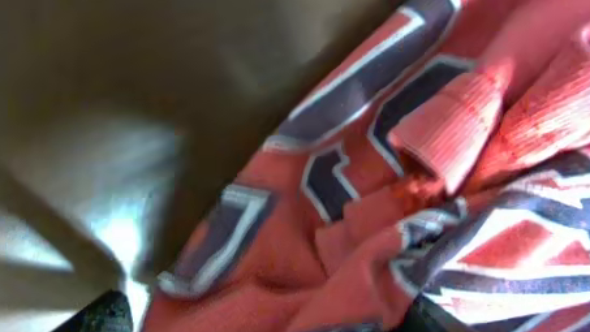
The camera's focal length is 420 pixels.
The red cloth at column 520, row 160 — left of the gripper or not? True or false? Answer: false
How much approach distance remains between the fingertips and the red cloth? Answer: 0.012 metres
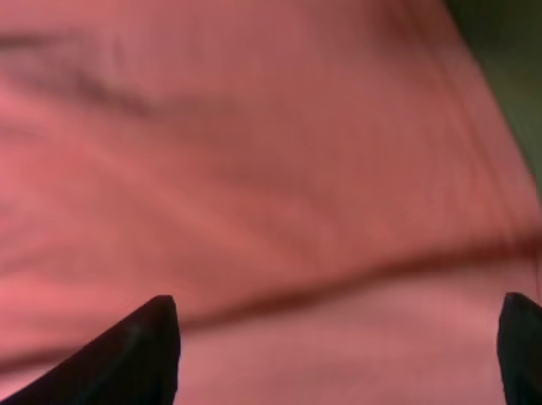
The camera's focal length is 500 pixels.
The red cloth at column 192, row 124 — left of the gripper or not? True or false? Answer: true
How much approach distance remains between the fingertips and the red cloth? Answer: 0.133 metres
